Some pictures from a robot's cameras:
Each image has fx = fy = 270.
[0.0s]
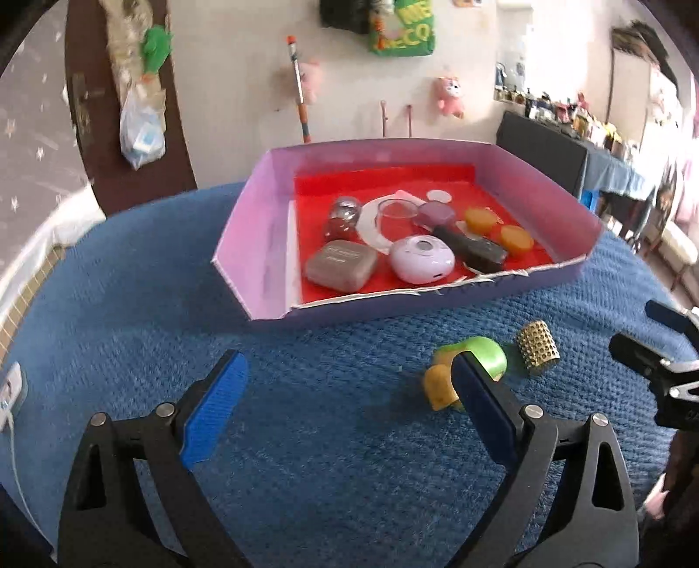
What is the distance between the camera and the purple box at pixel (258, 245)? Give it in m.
0.217
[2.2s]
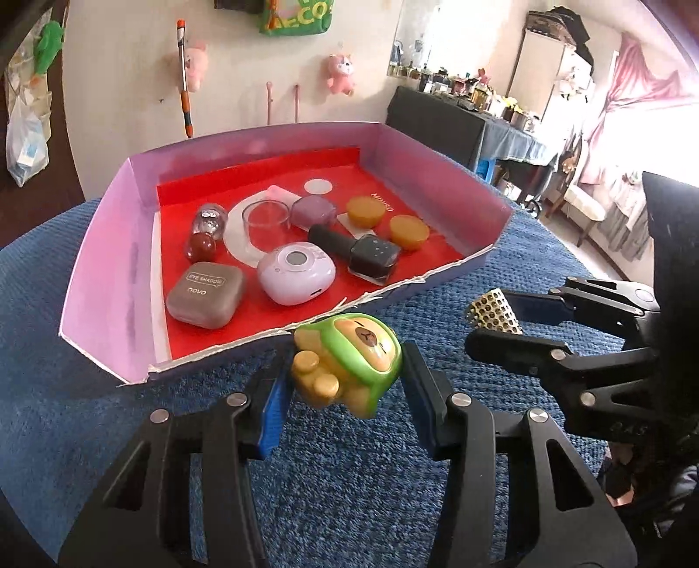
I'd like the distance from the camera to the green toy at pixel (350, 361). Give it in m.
0.095
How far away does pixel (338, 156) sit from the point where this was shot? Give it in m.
0.321
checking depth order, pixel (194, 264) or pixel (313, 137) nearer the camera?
pixel (194, 264)
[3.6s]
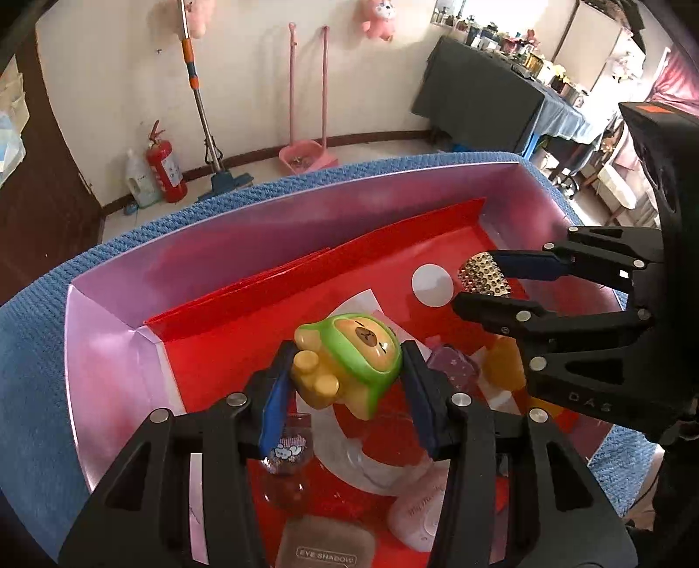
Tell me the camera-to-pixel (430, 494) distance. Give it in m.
0.099
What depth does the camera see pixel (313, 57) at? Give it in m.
0.848
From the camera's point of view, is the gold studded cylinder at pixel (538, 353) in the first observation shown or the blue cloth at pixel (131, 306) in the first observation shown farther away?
blue cloth
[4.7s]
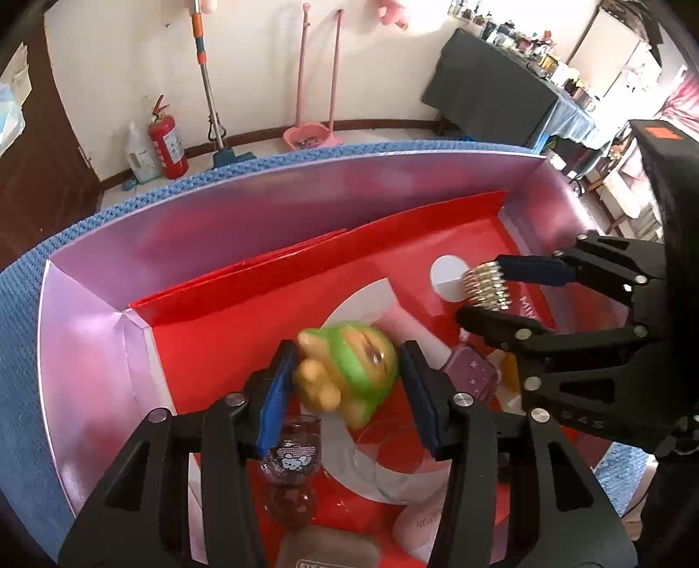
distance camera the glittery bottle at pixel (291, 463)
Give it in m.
0.087
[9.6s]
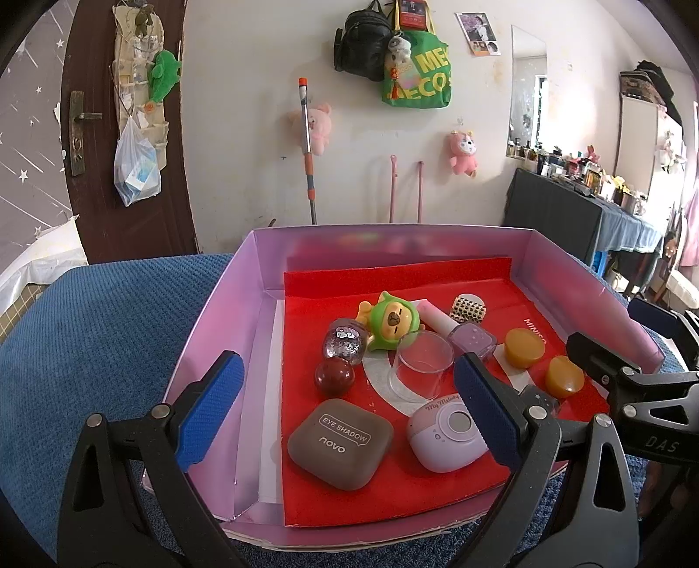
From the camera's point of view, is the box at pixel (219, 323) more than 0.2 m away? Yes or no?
No.
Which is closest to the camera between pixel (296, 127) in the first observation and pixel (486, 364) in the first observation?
pixel (486, 364) in the first observation
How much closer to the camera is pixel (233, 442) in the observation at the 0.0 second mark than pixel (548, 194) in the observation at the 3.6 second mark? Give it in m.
0.037
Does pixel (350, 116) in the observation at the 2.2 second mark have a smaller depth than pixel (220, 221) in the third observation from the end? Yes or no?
No.
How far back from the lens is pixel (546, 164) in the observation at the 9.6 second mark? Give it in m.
1.153
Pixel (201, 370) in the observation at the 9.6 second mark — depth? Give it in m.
0.120
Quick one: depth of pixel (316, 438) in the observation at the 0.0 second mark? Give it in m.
0.129
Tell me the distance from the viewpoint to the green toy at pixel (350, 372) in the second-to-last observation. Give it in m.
0.095
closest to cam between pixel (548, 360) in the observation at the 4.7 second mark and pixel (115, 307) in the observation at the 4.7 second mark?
pixel (548, 360) in the observation at the 4.7 second mark
